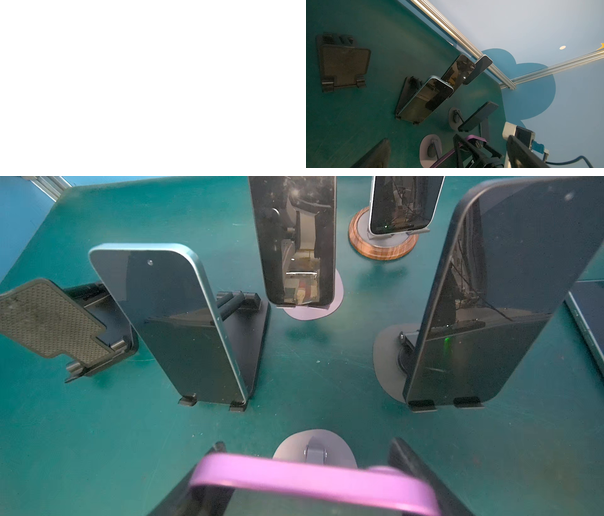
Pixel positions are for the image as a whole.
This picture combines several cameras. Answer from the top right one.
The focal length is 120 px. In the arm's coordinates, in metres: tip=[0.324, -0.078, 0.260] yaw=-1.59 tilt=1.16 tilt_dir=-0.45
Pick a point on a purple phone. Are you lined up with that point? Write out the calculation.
Purple phone: at (475, 139)
Where the gripper would land, going straight down: (366, 145)
Offset right in the picture ≈ 0.183 m
Offset up in the picture ≈ 0.011 m
Picture right, in the arm's axes = (cos(yaw), sin(yaw)) = (cos(-1.59), sin(-1.59)) = (-0.019, -1.000)
Picture up, in the arm's axes = (-sin(yaw), cos(yaw)) = (1.000, -0.019)
Move = offset right × picture right + offset up × picture up = 0.183 × (-0.019, -1.000) + 0.011 × (1.000, -0.019) = (0.008, -0.183) m
New position = tip + move = (0.324, -0.078) + (0.008, -0.183) = (0.332, -0.261) m
Length of the move = √(0.008² + (-0.183)²) = 0.183 m
Lined up (within 0.02 m)? 0.183 ≥ 0.02, so no
